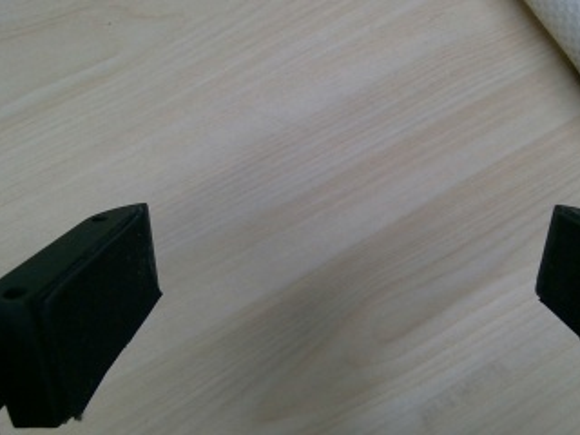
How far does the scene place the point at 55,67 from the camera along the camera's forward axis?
176 millimetres

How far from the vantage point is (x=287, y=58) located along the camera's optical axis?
0.175m

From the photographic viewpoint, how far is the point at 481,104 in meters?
0.168

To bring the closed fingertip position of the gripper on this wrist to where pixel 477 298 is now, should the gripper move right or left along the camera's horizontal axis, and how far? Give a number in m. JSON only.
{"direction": "right", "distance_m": 0.056}

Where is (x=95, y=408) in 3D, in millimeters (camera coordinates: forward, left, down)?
(146, 70, 69)

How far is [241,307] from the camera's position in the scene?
15.3cm

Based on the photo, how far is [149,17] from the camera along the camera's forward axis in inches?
7.13

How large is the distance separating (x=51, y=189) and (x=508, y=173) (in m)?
0.189

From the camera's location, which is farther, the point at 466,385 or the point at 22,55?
the point at 22,55

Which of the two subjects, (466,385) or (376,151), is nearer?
(466,385)

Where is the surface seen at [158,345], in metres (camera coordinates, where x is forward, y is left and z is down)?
(0.150, 0.049, 0.048)

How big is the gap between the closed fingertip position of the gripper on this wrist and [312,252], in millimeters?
48

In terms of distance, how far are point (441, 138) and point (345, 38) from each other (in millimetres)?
63

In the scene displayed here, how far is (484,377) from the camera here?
5.65 inches

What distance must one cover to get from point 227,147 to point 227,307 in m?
0.065

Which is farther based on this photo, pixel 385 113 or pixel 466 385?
pixel 385 113

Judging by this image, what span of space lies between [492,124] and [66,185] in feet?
0.592

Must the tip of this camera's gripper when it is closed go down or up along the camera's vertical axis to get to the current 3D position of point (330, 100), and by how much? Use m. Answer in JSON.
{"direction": "up", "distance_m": 0.053}

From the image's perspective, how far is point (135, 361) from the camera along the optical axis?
0.490 ft

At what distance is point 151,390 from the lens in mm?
147

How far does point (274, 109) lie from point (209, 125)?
0.028 m

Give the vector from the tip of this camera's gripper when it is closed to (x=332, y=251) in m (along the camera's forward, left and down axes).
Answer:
(0.046, 0.001, 0.011)

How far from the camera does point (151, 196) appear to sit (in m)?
0.163

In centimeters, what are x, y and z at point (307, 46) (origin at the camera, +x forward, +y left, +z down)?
(17.6, -0.8, -7.7)

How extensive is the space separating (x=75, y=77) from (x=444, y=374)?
0.195m
